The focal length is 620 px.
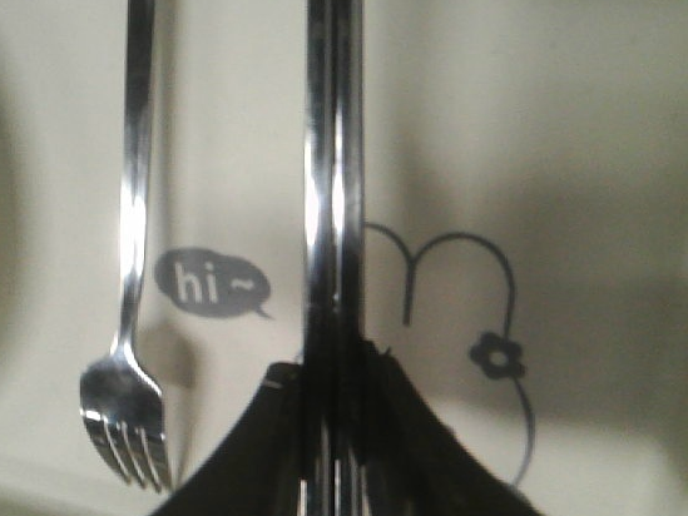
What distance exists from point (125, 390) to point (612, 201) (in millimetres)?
120

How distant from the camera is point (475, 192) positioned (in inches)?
5.33

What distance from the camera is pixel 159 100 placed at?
147 millimetres

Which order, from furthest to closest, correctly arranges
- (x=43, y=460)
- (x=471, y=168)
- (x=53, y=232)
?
1. (x=43, y=460)
2. (x=53, y=232)
3. (x=471, y=168)

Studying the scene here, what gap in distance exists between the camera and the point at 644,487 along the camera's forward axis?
13.9 cm

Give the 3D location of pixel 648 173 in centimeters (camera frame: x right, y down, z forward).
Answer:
(6.1, -1.7, 12.6)

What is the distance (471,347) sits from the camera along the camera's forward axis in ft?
0.475

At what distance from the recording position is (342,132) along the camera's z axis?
10.9 centimetres

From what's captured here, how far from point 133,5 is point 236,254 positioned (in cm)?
6.3

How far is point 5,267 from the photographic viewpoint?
0.169 metres

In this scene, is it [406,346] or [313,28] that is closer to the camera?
[313,28]

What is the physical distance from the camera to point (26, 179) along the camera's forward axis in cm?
16.0

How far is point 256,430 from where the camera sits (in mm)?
88

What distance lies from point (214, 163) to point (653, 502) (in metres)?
0.124

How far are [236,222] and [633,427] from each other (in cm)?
10.1

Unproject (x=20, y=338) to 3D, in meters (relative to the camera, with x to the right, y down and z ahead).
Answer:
(-0.092, 0.023, 0.175)

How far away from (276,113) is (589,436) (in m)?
0.102

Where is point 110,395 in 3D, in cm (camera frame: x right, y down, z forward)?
(-5.8, 3.4, 15.4)

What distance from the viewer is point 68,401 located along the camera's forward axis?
0.585ft

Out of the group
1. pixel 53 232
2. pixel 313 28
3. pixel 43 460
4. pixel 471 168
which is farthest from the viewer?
pixel 43 460

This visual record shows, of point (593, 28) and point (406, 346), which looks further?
point (406, 346)

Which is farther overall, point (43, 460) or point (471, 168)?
point (43, 460)
